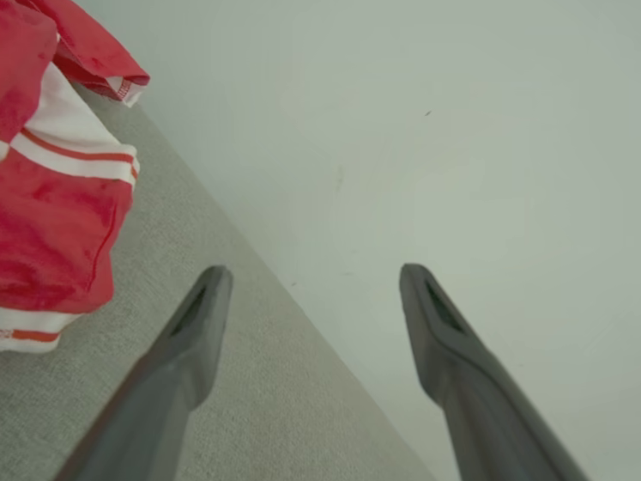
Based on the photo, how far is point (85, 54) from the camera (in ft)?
0.813

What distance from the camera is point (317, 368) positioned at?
419 mm

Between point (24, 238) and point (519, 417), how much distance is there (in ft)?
0.537

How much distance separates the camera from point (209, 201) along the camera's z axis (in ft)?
1.326

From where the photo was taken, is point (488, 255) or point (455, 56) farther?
point (488, 255)

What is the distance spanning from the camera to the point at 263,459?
0.265m

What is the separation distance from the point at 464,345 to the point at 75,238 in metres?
0.142

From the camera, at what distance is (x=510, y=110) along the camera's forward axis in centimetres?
64.3

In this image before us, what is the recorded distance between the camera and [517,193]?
2.313ft

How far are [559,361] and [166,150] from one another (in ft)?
2.885

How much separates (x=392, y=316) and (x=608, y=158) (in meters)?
0.448

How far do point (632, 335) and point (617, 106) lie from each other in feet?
1.596

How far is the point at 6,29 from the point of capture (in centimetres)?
14.6

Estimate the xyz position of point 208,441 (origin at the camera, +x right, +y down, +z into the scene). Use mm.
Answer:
(-62, 112, 229)

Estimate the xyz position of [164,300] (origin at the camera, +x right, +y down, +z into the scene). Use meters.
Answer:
(-0.096, 0.037, 0.254)

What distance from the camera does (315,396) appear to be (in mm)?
377

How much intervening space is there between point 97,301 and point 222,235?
0.737 feet

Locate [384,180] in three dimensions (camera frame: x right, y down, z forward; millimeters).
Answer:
(105, -96, 684)

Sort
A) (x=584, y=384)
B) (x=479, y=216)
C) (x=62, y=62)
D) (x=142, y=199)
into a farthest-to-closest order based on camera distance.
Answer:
(x=584, y=384) > (x=479, y=216) > (x=142, y=199) > (x=62, y=62)

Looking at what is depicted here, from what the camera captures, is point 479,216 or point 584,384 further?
point 584,384

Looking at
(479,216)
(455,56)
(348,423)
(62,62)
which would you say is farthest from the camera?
(479,216)

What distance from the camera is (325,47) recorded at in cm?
59.0

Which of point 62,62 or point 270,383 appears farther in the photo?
point 270,383
